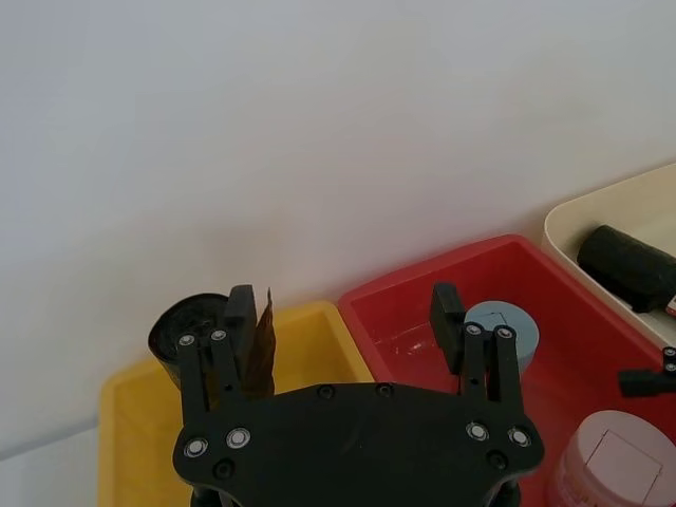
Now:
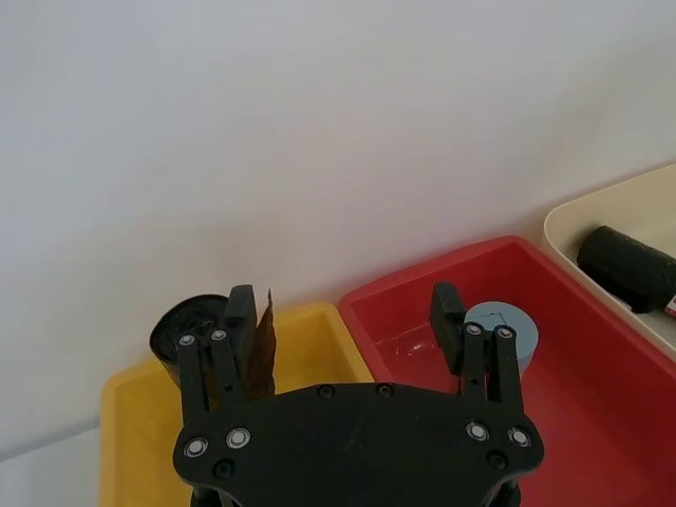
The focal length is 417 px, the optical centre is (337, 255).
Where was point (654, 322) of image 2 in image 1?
[655, 322]
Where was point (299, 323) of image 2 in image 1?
[299, 322]
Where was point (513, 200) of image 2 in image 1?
[514, 199]
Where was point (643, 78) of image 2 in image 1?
[644, 77]
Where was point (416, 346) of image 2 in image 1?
[416, 346]
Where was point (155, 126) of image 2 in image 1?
[154, 123]
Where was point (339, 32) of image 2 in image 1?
[339, 29]
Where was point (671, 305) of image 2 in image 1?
[671, 305]
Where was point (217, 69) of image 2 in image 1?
[216, 66]
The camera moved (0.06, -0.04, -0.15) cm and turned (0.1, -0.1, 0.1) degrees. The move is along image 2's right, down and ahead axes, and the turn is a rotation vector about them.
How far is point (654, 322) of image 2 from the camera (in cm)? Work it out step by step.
In image 1: (655, 322)
Lens distortion: small
Corrected for the turn = (655, 322) rotated by (-0.1, 0.1, -0.1) degrees = (656, 322)
Shift in x = 656 − 654 = 2 px, too small to triangulate
Estimated depth ≈ 39.2 cm
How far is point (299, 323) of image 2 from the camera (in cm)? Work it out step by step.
In image 1: (299, 322)
Lens distortion: small
Corrected for the turn = (299, 322) rotated by (-0.1, 0.1, -0.1) degrees = (300, 323)
Shift in x = 300 − 299 = 1 px, too small to triangulate
Estimated depth ≈ 34.0 cm
